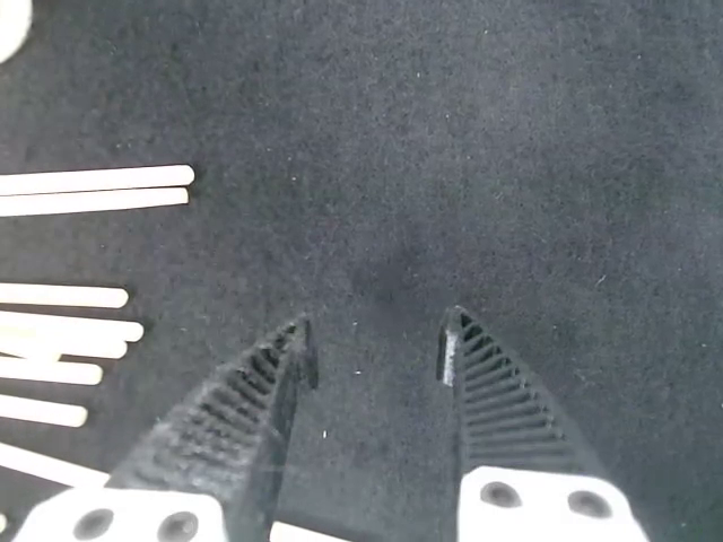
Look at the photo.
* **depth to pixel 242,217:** 16.0 cm
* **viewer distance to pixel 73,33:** 15.9 cm
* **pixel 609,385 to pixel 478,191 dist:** 7.5 cm
